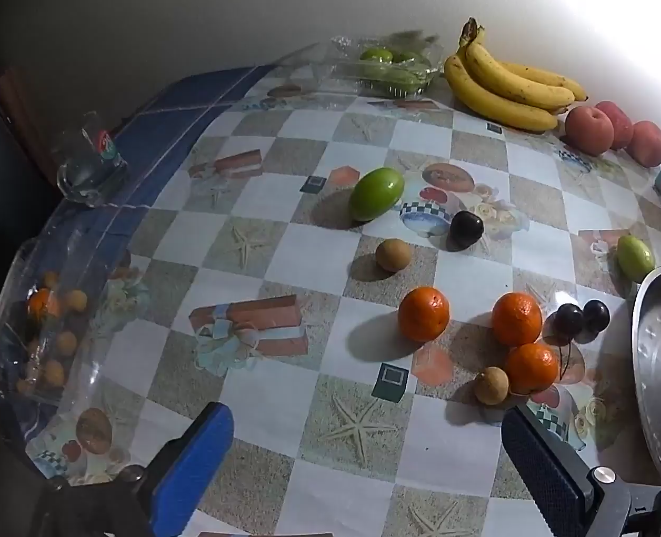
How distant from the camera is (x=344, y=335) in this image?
0.23 meters

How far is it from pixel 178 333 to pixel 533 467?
0.851 feet

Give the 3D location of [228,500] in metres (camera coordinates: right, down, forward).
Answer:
(-0.076, 0.154, 0.171)

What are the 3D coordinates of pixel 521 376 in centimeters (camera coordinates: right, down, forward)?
(12.3, 6.7, 17.3)

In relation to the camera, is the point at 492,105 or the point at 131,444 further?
the point at 492,105

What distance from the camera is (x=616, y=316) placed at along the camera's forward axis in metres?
0.21

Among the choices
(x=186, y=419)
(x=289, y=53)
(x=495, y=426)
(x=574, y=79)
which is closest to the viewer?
(x=495, y=426)

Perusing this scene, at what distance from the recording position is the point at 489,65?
329 millimetres

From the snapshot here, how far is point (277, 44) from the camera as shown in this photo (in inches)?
19.79

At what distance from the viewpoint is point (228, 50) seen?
0.53 meters

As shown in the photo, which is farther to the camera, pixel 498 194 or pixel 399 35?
pixel 399 35

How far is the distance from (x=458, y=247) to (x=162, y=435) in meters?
0.29

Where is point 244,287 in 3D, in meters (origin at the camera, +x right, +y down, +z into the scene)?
(-0.072, 0.015, 0.263)

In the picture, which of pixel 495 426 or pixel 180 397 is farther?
pixel 180 397

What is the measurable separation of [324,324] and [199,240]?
156 mm

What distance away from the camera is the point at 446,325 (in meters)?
0.21

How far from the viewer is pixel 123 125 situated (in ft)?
1.66

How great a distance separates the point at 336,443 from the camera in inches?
7.45

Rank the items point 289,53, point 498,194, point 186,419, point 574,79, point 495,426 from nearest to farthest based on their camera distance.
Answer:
point 495,426 → point 186,419 → point 498,194 → point 574,79 → point 289,53

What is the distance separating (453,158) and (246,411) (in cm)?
31.6

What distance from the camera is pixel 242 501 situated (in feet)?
0.56

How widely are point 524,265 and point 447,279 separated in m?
0.08

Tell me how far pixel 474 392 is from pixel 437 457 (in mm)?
52
